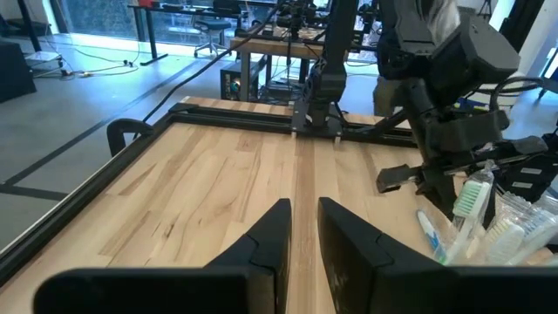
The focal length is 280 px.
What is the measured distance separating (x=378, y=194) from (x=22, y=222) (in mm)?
1880

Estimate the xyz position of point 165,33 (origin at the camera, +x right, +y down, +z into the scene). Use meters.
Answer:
(-1.919, -2.094, 4.652)

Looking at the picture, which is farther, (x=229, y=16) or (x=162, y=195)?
(x=229, y=16)

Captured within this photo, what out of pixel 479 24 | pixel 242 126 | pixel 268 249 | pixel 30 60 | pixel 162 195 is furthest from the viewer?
pixel 30 60

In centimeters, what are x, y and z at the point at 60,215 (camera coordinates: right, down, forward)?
(-31.6, 7.9, 40.1)

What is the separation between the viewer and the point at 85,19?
4.605 metres

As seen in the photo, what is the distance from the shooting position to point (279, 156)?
61.7 centimetres

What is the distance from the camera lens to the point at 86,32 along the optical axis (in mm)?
4701

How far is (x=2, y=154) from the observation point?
2.031 m

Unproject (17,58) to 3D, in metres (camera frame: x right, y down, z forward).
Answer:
(-2.734, -1.049, 2.908)

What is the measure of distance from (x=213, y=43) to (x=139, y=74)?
1.401m

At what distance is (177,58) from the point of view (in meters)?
4.800

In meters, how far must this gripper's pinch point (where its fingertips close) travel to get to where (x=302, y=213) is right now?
0.362

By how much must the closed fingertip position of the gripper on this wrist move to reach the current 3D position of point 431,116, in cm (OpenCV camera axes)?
(17.3, -7.2, 23.2)

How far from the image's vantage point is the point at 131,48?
4689 mm

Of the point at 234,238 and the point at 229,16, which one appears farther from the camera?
the point at 229,16

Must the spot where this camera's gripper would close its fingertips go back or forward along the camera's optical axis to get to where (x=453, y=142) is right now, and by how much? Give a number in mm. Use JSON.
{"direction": "forward", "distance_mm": 187}

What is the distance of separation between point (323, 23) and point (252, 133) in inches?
63.14

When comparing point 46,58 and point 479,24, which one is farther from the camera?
point 46,58

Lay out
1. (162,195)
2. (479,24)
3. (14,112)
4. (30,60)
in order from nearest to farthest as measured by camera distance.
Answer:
(479,24) → (162,195) → (14,112) → (30,60)

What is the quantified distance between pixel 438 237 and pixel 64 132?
9.497 feet

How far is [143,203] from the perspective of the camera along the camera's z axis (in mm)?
454

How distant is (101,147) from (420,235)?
2427 millimetres

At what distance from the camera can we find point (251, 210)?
0.460 m

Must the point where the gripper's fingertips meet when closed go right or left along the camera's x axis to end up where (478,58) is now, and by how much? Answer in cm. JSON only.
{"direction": "right", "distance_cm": 18.4}

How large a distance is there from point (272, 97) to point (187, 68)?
2.159 metres

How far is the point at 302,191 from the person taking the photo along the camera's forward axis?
0.514 m
